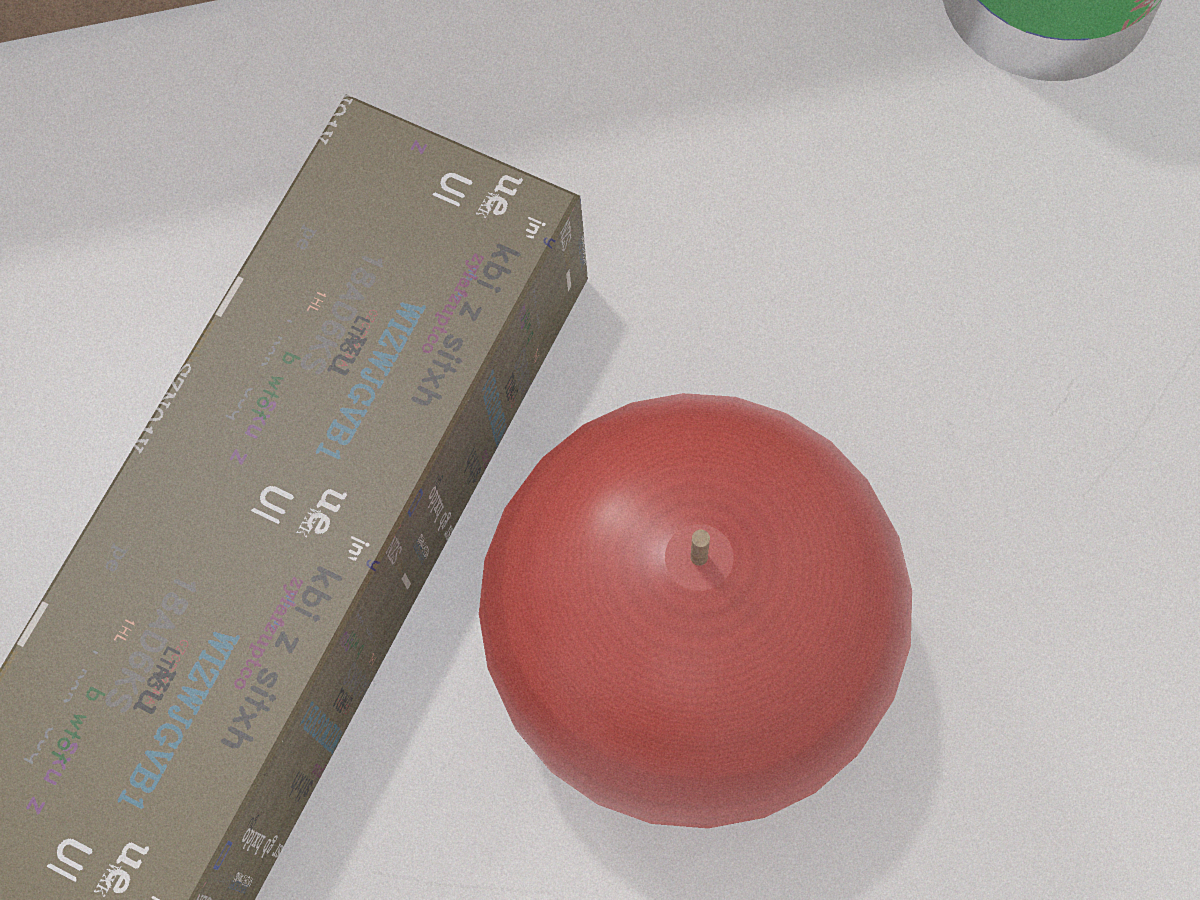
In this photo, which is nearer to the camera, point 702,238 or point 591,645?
point 591,645

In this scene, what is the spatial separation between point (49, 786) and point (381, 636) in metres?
0.061

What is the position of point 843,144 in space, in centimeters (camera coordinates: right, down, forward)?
(4.7, -6.0, 34.4)

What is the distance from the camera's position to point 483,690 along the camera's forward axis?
0.312m

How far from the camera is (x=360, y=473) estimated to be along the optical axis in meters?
0.287

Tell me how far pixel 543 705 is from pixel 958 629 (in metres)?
0.088

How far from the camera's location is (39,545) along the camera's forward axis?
32.3cm

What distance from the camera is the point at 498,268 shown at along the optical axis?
0.298 meters

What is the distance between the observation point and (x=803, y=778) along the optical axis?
0.264m

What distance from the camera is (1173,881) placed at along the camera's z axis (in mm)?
298

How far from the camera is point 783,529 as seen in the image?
256 millimetres

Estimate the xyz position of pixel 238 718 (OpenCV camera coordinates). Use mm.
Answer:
(-56, 42, 275)

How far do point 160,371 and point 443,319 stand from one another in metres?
0.069

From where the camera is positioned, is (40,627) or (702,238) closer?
(40,627)

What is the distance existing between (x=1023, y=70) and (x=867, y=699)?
14.5cm

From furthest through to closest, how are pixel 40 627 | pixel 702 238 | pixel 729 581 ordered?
pixel 702 238, pixel 40 627, pixel 729 581

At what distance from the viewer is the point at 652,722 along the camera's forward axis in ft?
0.831

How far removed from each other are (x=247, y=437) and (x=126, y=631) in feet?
0.120

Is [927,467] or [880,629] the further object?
[927,467]

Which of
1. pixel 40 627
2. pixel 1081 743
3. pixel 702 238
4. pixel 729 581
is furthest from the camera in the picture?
pixel 702 238

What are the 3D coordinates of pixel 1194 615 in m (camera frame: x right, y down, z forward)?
(0.105, 0.029, 0.312)

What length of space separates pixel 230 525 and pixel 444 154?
7.4cm

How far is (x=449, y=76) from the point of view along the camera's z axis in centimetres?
35.1
